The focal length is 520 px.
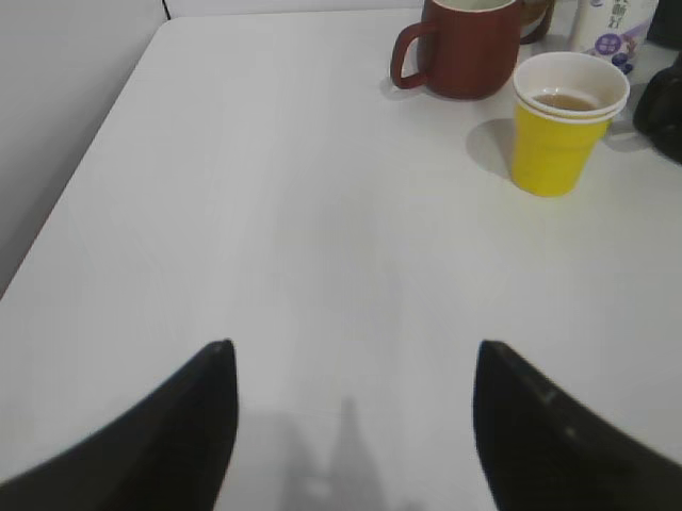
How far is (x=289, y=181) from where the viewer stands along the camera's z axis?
0.419m

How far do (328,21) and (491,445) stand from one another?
563 mm

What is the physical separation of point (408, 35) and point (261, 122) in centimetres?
14.8

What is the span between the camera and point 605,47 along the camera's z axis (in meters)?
0.441

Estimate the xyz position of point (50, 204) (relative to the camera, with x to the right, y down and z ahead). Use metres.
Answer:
(-0.280, -0.032, 0.510)

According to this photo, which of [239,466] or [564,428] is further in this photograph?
[239,466]

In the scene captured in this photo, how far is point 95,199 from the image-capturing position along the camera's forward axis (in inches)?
16.54

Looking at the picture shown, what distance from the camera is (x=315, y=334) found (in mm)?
324

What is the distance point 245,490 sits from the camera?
26.6cm

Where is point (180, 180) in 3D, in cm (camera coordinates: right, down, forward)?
(-13.1, -4.7, 42.9)

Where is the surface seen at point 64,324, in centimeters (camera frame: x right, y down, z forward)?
(-17.9, 5.6, 34.2)

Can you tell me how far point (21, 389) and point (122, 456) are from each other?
0.970 ft

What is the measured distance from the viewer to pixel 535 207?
38.3 centimetres

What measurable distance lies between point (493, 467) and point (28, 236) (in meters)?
0.505

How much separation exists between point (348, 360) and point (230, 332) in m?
0.077

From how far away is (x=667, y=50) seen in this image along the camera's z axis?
51.3 cm

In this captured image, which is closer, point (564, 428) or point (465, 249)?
point (564, 428)

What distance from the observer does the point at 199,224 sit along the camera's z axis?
0.394 metres

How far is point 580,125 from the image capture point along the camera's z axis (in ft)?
1.093

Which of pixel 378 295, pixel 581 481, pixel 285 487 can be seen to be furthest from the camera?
pixel 378 295

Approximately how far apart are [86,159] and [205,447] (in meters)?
0.422

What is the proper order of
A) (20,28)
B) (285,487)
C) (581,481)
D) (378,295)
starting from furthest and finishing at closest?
1. (20,28)
2. (378,295)
3. (285,487)
4. (581,481)

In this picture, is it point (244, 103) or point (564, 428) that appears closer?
point (564, 428)
